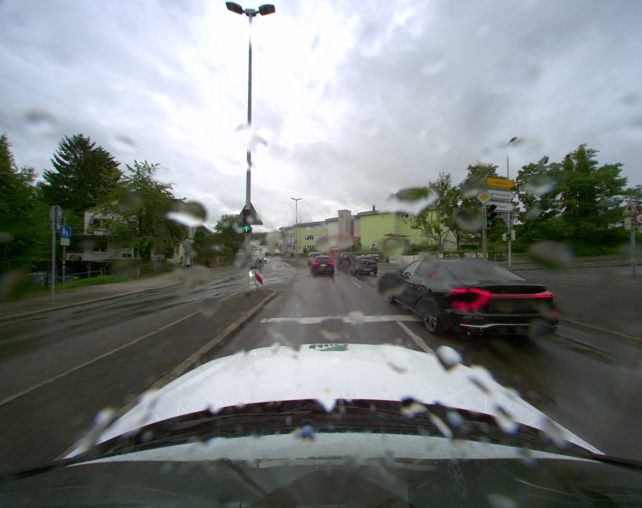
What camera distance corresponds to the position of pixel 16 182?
9373mm

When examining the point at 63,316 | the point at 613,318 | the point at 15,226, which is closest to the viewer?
the point at 613,318

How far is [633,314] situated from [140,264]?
38275 mm

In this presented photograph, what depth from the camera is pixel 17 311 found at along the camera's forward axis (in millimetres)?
6999

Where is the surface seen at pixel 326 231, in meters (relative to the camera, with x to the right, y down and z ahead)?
(0.30, -6.28, 72.09)

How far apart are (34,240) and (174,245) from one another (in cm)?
1680

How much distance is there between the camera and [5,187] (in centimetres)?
867

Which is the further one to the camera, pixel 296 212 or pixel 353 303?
pixel 296 212

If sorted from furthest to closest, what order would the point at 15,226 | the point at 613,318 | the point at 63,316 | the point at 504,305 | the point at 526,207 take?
the point at 526,207, the point at 15,226, the point at 63,316, the point at 613,318, the point at 504,305

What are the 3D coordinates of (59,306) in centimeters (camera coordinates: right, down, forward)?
(-844, 170, 763)

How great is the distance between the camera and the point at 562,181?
30.5m

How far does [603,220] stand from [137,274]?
56.6 m

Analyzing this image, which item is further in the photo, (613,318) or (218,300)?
(218,300)

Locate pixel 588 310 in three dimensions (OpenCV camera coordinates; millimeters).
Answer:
(6221, 1348, 5680)

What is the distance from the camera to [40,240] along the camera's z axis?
983cm

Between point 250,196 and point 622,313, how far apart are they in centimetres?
1028

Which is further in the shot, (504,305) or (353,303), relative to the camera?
(353,303)

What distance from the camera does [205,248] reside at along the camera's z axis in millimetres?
29367

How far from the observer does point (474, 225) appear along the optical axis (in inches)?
1423

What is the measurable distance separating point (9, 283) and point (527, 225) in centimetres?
4717

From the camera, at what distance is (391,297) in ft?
23.6

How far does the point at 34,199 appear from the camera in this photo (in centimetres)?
1008

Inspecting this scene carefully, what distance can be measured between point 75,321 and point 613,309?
13069 millimetres
